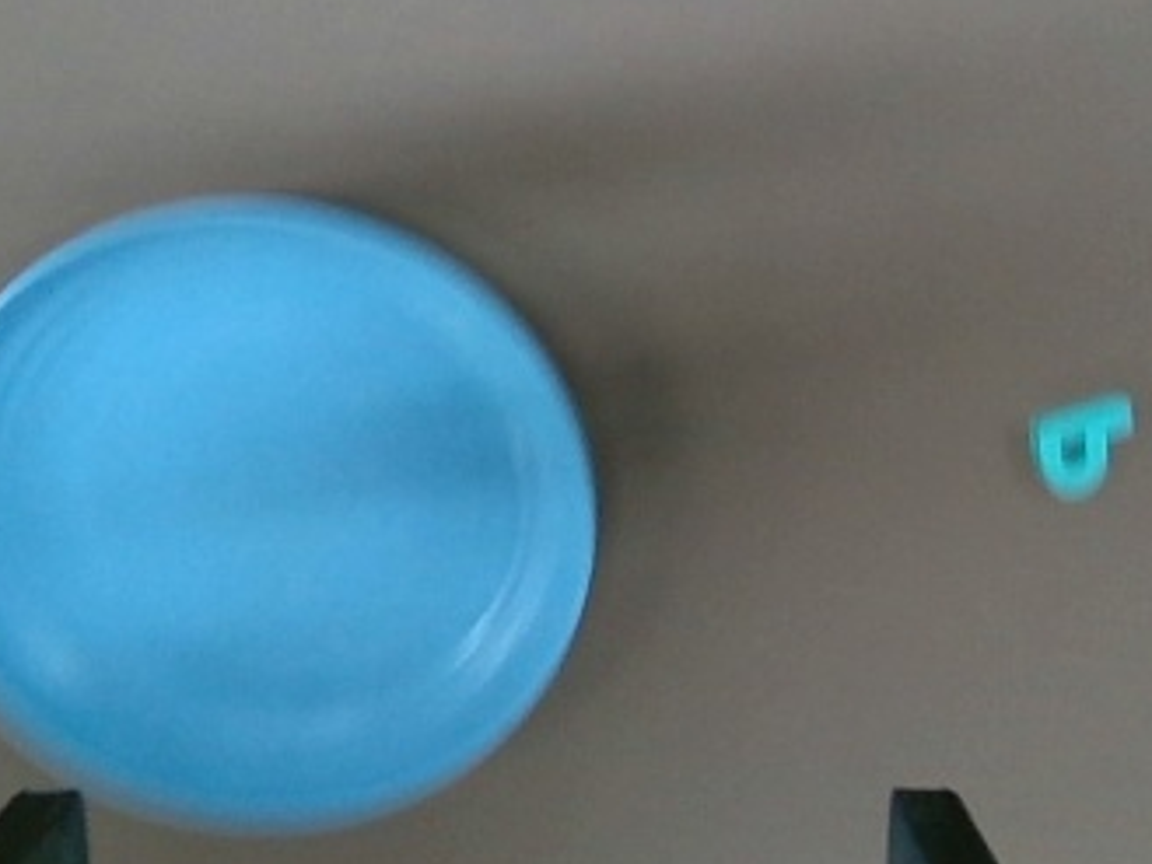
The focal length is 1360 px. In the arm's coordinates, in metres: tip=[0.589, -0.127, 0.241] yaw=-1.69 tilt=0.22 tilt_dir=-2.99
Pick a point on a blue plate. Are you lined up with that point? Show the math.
Blue plate: at (253, 501)
Going straight down, the gripper lands at: (489, 290)
Offset right in the image: about -0.074 m
Offset up in the image: about -0.069 m
Image right, in the arm's axes = (cos(yaw), sin(yaw)) = (cos(-1.69), sin(-1.69)) = (-0.119, -0.993)
Image up, in the arm's axes = (-sin(yaw), cos(yaw)) = (0.993, -0.119)
Move = offset right * image right + offset up * image up = -0.074 * (-0.119, -0.993) + (-0.069) * (0.993, -0.119) = (-0.060, 0.082) m
Target = tip + move = (0.589, -0.127) + (-0.060, 0.082) = (0.529, -0.045) m
Distance to move = sqrt((-0.060)^2 + 0.082^2) = 0.102 m
Lined up (within 0.02 m)? 0.102 >= 0.02, so no
